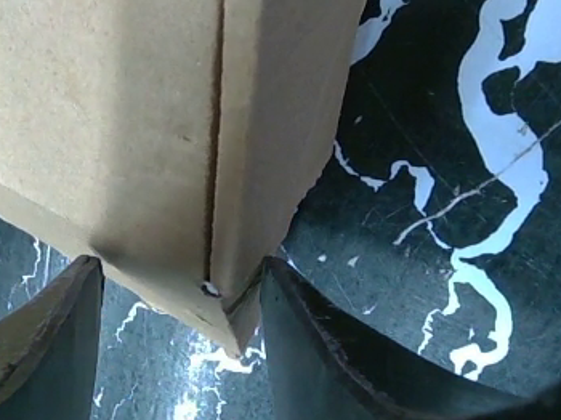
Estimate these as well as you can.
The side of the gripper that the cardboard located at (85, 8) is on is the left.
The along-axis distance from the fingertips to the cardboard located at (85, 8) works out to 15 mm.
